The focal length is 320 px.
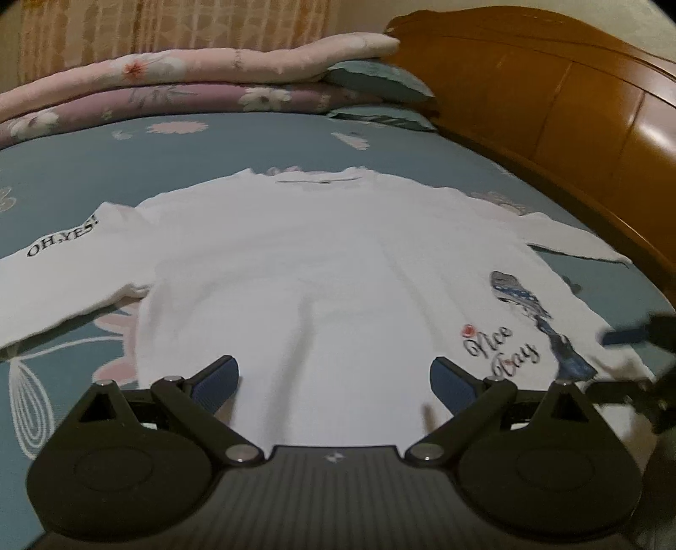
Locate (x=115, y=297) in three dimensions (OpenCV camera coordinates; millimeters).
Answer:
(-158, 9, 189)

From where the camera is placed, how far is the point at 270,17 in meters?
1.65

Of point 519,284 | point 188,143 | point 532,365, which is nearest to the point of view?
point 532,365

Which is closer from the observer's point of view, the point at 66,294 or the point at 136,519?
the point at 136,519

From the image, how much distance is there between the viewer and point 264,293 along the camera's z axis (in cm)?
22.4

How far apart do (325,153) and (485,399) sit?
1.772ft

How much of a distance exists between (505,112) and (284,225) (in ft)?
3.05

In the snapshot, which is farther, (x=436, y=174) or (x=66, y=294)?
(x=436, y=174)

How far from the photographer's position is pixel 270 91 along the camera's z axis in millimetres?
835

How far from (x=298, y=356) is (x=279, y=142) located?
1.640 feet

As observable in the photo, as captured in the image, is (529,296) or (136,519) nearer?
(136,519)

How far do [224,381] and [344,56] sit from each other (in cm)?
104.1

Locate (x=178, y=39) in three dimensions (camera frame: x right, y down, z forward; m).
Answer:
(-1.074, -1.703, 1.477)

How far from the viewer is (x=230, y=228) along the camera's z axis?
0.29m

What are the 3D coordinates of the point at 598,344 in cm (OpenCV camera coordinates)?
(29.5, 6.5, 25.3)

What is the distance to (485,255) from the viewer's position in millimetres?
341

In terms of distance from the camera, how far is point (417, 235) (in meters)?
0.34

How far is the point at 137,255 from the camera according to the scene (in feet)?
0.75

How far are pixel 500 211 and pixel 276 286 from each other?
437 mm

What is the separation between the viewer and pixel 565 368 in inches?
8.56

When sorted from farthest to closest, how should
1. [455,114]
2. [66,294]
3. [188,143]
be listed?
[455,114], [188,143], [66,294]

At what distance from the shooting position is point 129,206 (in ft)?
0.97

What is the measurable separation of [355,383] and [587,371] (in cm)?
23.1
